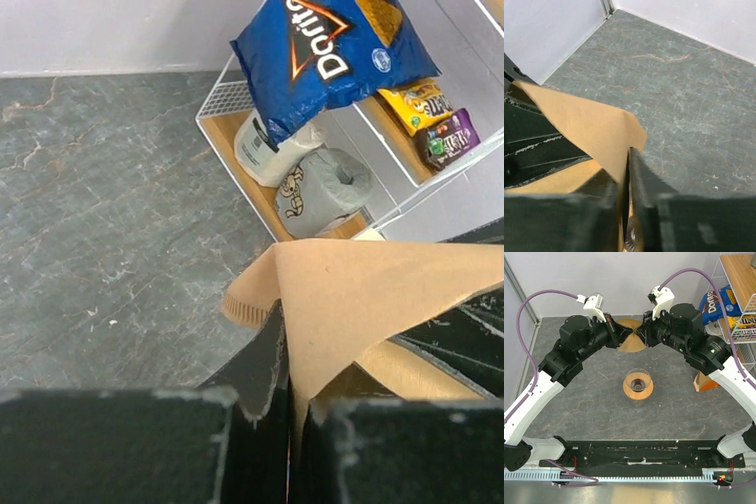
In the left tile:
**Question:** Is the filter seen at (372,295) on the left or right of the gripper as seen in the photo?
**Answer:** right

